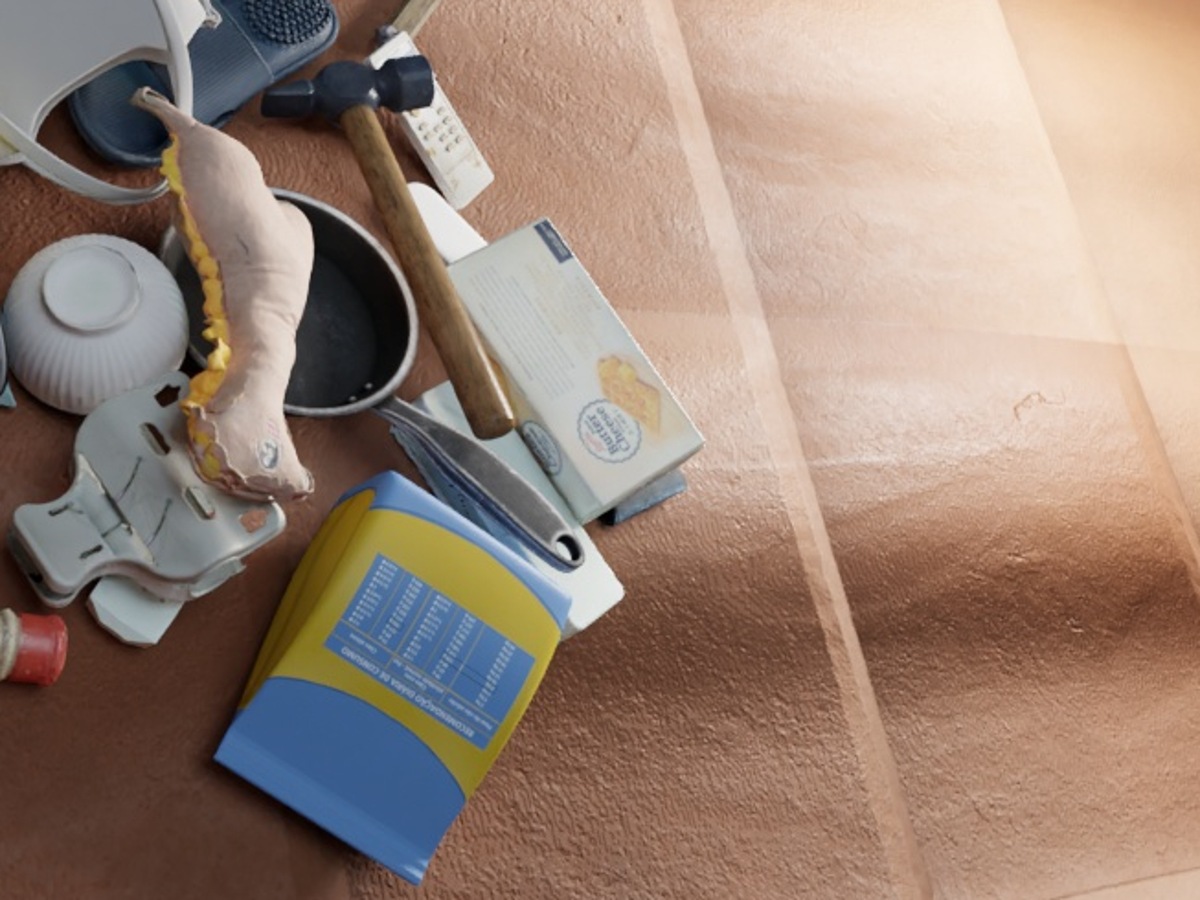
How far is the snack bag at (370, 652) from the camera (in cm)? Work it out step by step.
Edge pixels: (475, 524), (297, 814)
True size parallel to the image plane: about 21.3 cm
Size in the image = sqrt((475 - 297)^2 + (814 - 524)^2) = 340 px
Focal length: about 1690 px
Depth = focal length * true size / size in the image = 1690 * 21.3 / 340 = 105.9 cm
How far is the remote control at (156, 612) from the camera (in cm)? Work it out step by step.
Edge pixels: (92, 590), (242, 569)
True size parallel to the image plane: about 9.4 cm
Size in the image = sqrt((242 - 92)^2 + (590 - 569)^2) = 151 px
Depth = focal length * true size / size in the image = 1690 * 9.4 / 151 = 105.2 cm
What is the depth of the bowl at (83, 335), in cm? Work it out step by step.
Edge pixels: (1, 323), (188, 323)
True size parallel to the image plane: about 11.5 cm
Size in the image = 188 - 1 = 187 px
Depth = focal length * true size / size in the image = 1690 * 11.5 / 187 = 103.9 cm
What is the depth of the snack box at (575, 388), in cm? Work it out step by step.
Edge pixels: (483, 245), (655, 503)
True size parallel to the image plane: about 22.5 cm
Size in the image = sqrt((655 - 483)^2 + (503 - 245)^2) = 310 px
Depth = focal length * true size / size in the image = 1690 * 22.5 / 310 = 122.7 cm
